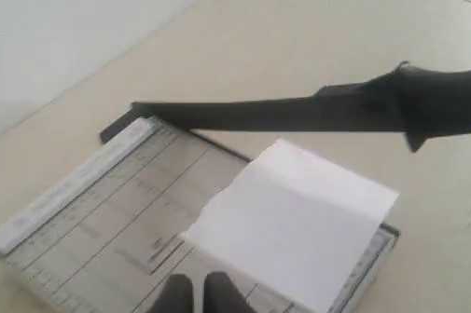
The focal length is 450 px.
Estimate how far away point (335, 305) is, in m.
0.278
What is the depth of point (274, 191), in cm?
33.5
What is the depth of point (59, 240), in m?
0.322
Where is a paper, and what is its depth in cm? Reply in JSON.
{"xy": [296, 219], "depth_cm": 31.8}
